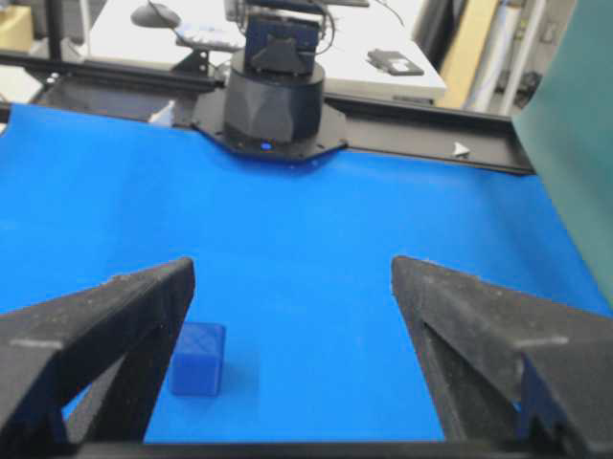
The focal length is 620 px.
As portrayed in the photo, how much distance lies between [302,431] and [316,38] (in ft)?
1.522

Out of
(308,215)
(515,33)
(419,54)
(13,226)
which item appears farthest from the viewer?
(515,33)

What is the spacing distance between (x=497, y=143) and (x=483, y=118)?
0.050m

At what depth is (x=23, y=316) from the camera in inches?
3.98

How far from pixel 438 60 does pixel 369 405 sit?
2191 millimetres

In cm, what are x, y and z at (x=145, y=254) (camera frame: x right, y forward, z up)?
(-14.8, 58.7, -1.6)

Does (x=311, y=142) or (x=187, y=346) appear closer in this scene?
(x=187, y=346)

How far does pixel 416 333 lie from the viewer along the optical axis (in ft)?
0.458

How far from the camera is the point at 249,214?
0.665 metres

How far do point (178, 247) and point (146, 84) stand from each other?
37.9cm

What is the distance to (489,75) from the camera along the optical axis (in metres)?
2.537

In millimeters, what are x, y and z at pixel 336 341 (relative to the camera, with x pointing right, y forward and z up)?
(29, 540, -90)

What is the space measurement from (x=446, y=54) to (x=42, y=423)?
8.392ft

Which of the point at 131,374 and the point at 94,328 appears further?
the point at 131,374

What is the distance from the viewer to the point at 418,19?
2.382 meters

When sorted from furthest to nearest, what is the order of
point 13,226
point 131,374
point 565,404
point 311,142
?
point 311,142 → point 13,226 → point 131,374 → point 565,404

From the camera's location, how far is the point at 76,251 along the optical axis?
573mm

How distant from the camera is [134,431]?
0.119 metres

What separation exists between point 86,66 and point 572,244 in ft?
2.242

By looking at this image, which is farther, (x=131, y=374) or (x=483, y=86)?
(x=483, y=86)

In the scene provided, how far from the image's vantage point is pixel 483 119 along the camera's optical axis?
92.1 centimetres

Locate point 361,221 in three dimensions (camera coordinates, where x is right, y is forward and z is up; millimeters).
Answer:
(65, 684, 18)

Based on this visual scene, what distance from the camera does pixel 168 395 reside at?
1.530 feet
